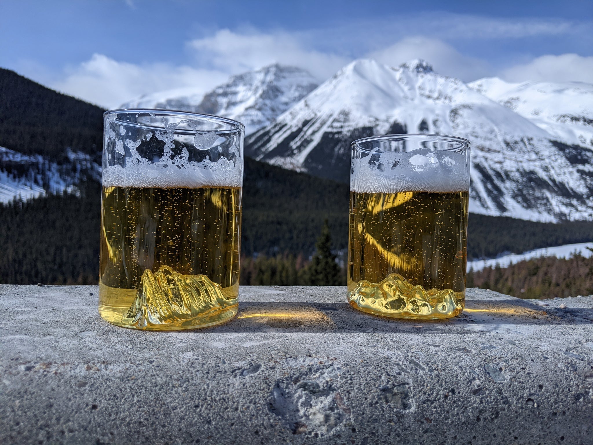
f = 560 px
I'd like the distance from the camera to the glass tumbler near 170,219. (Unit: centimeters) About 33 cm
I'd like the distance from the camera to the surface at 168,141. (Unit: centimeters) About 33 cm
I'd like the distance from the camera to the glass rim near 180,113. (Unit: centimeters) About 34 cm
